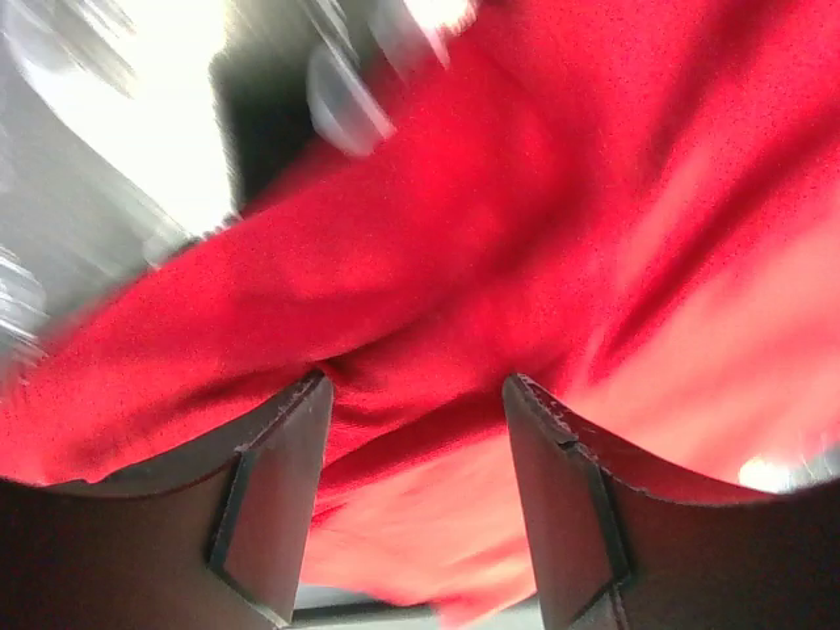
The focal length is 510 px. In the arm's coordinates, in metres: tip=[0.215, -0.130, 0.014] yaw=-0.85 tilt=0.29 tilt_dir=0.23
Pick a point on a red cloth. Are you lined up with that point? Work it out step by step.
Red cloth: pixel (596, 213)
Where the gripper would land: (415, 386)
Offset right in the image ≈ 0.043 m
Offset up in the image ≈ 0.053 m
Image right, in the arm's axes = (cos(yaw), sin(yaw)) = (cos(-0.85), sin(-0.85)) = (0.660, -0.751)
Image up, in the arm's axes = (-sin(yaw), cos(yaw)) = (0.751, 0.660)
Move = offset right * image right + offset up * image up = 0.043 * (0.660, -0.751) + 0.053 * (0.751, 0.660) = (0.068, 0.003) m
Goal = tip + move = (0.215, -0.130) + (0.068, 0.003) = (0.283, -0.127) m
Distance to move = sqrt(0.068^2 + 0.003^2) = 0.068 m
Lined up (within 0.02 m)? 0.068 >= 0.02, so no
